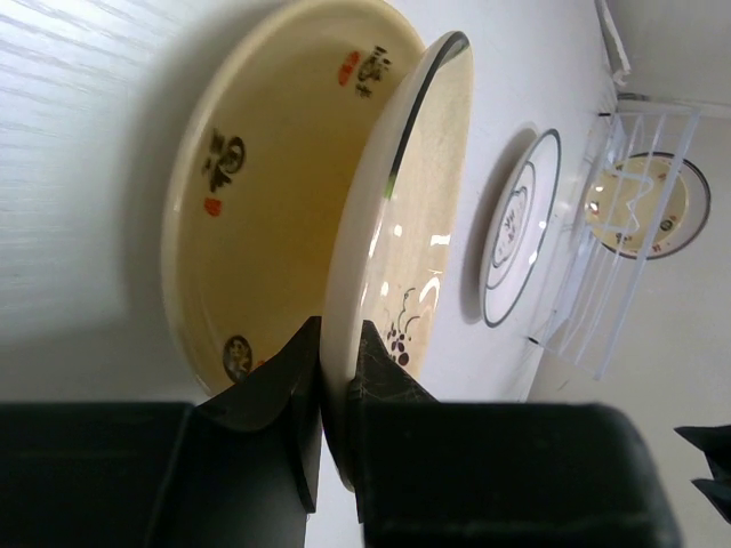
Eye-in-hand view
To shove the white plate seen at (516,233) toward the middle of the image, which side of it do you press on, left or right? right
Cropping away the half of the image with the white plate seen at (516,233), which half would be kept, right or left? left
